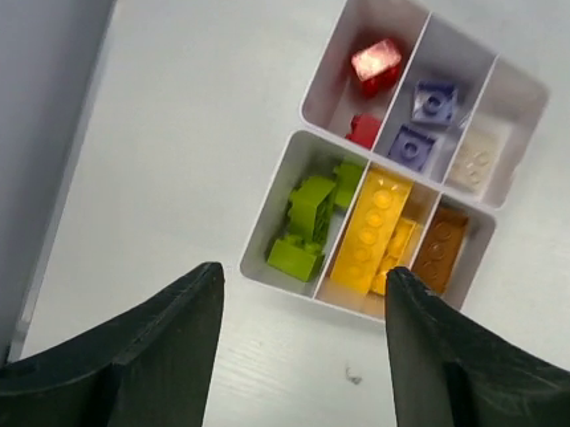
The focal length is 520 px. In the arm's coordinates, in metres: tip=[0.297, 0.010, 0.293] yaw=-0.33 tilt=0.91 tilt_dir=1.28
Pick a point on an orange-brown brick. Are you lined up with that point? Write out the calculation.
Orange-brown brick: pixel (447, 231)
Going straight down, the gripper lands at: (327, 247)
Offset right in the picture ≈ 0.090 m
Offset up in the picture ≈ 0.013 m
Picture right, in the arm's axes = (cos(yaw), sin(yaw)) = (cos(-0.33), sin(-0.33)) = (0.946, -0.324)
Picture up, in the arm's axes = (-sin(yaw), cos(yaw)) = (0.324, 0.946)
Move = offset right * picture right + offset up * picture up = 0.090 * (0.946, -0.324) + 0.013 * (0.324, 0.946) = (0.089, -0.017) m
Target = tip + move = (0.297, 0.010) + (0.089, -0.017) = (0.386, -0.007) m
Distance to move = sqrt(0.089^2 + (-0.017)^2) = 0.091 m
Lined up (within 0.02 m)? 0.091 >= 0.02, so no
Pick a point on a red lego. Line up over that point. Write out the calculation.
Red lego: pixel (375, 65)
Going straight down, the gripper lands at: (327, 247)
Offset right in the picture ≈ 0.033 m
Offset up in the picture ≈ 0.128 m
Picture right, in the arm's axes = (cos(yaw), sin(yaw)) = (cos(-0.33), sin(-0.33)) = (0.946, -0.324)
Picture up, in the arm's axes = (-sin(yaw), cos(yaw)) = (0.324, 0.946)
Move = offset right * picture right + offset up * picture up = 0.033 * (0.946, -0.324) + 0.128 * (0.324, 0.946) = (0.073, 0.110) m
Target = tip + move = (0.297, 0.010) + (0.073, 0.110) = (0.370, 0.120) m
Distance to move = sqrt(0.073^2 + 0.110^2) = 0.132 m
Lined up before moving (within 0.02 m)? 0.132 >= 0.02, so no
